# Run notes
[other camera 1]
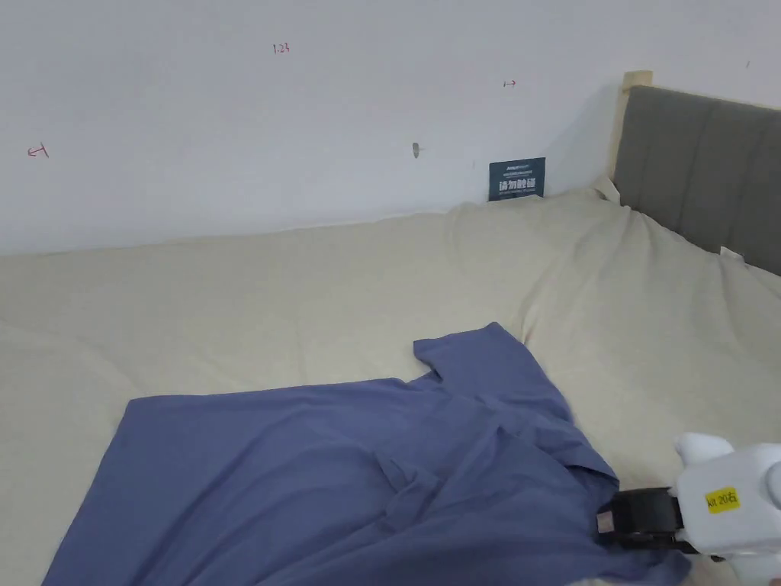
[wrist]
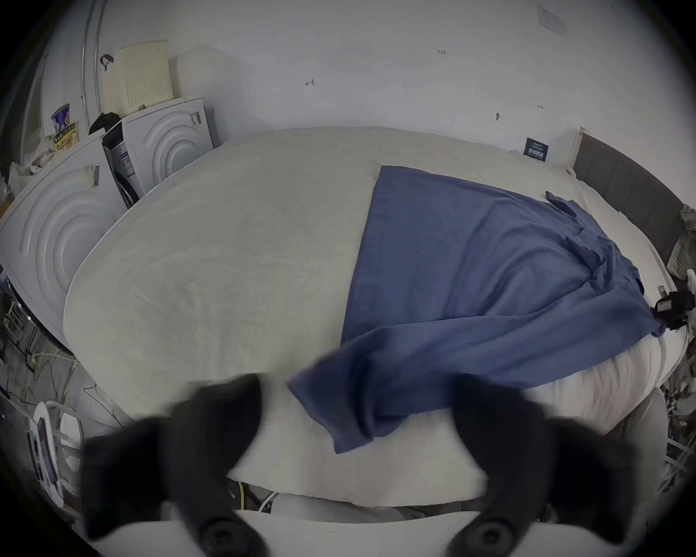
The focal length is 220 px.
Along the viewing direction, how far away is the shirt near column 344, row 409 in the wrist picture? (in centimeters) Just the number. 13.1
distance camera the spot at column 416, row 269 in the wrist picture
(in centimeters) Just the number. 22.3
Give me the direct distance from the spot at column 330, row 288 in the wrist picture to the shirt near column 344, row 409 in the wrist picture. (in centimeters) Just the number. 11.5
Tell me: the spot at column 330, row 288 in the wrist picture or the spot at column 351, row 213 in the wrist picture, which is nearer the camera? spot at column 330, row 288 in the wrist picture
